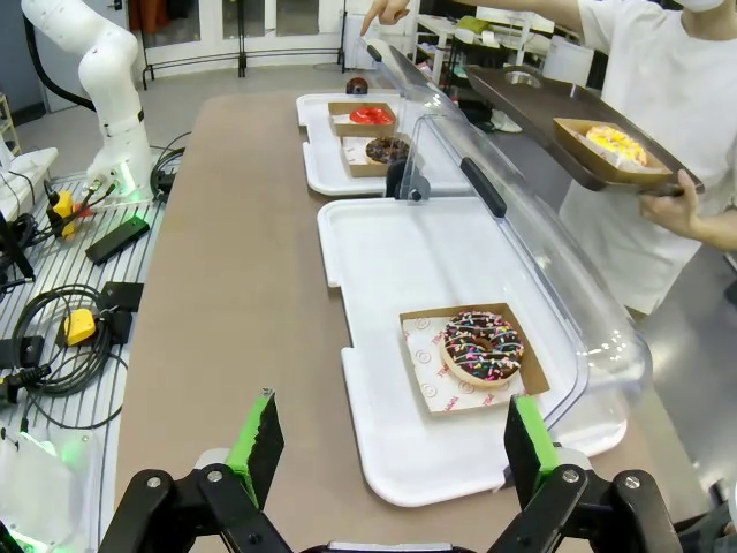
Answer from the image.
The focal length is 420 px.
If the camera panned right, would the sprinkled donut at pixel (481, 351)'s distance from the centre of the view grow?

No.

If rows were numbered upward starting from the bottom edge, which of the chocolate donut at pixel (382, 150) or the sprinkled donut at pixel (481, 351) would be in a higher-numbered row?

The chocolate donut.

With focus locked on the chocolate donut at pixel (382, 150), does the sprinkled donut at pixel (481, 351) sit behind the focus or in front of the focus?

In front of the focus.

